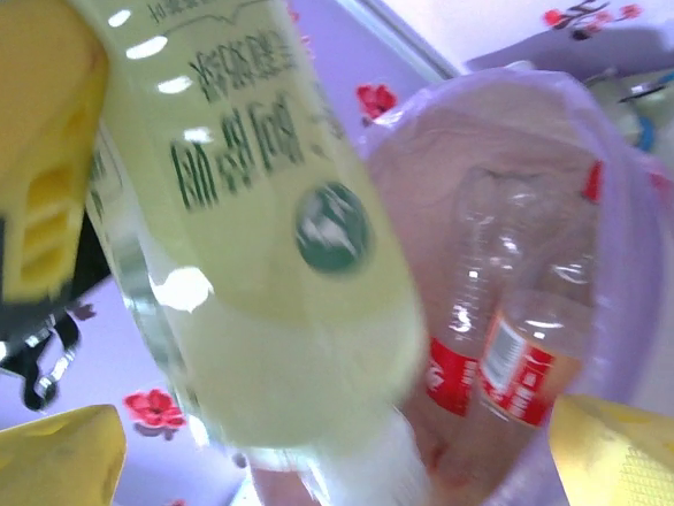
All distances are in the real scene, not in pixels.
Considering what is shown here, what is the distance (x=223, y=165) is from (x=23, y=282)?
0.186 feet

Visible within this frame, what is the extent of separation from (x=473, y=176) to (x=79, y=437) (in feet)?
0.834

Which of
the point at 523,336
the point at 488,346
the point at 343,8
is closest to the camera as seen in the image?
the point at 523,336

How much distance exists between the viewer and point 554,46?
618mm

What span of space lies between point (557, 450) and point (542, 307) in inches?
5.28

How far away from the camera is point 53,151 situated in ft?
0.244

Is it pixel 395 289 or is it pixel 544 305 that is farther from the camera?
pixel 544 305

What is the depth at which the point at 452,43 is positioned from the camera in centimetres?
74.1

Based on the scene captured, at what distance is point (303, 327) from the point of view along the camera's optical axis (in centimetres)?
8.3

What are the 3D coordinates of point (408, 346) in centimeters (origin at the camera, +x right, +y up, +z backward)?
(1.4, -1.9, -8.9)

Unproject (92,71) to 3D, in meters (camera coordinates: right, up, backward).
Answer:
(-0.040, 0.029, -0.071)

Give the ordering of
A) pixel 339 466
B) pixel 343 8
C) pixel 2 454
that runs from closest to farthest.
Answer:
pixel 2 454 → pixel 339 466 → pixel 343 8

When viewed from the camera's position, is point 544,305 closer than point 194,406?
No

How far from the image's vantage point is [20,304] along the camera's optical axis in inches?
3.93

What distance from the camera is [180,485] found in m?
0.809

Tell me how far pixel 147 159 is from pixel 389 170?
9.71 inches

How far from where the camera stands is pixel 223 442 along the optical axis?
8.8cm

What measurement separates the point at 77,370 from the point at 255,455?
0.683 m

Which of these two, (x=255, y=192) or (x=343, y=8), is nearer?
(x=255, y=192)

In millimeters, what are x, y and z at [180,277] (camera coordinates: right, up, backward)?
(-29, -5, -81)

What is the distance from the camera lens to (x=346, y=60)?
77.5 cm

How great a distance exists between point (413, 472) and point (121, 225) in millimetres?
93

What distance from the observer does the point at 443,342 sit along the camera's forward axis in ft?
0.990
